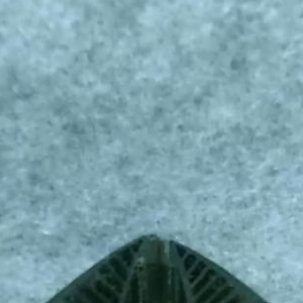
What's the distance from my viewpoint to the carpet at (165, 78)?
About 4.3 inches.
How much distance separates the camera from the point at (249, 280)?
About 4.6 inches.
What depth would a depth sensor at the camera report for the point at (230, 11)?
About 4.2 inches.
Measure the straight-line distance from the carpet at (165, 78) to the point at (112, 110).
About 0.6 inches.
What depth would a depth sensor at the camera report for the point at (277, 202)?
About 4.5 inches.
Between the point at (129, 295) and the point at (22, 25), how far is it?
About 2.7 inches.
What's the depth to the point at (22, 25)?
About 4.4 inches.
